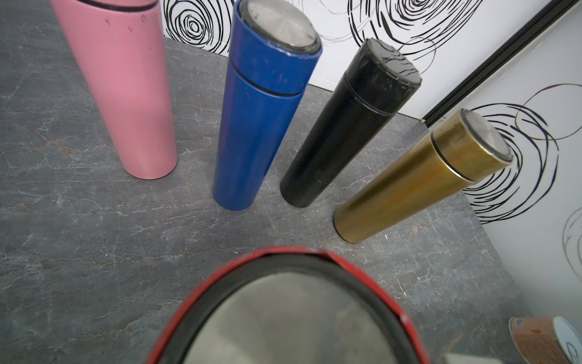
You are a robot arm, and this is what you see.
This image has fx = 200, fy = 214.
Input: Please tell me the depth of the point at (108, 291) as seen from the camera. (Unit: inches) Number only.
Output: 8.1
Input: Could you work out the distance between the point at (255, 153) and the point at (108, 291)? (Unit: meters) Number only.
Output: 0.199
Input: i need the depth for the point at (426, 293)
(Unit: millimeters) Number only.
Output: 351
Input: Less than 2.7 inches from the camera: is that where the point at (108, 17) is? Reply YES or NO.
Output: NO.
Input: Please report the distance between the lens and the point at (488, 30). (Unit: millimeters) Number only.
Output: 512
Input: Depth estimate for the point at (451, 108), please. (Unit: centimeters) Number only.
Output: 66.8
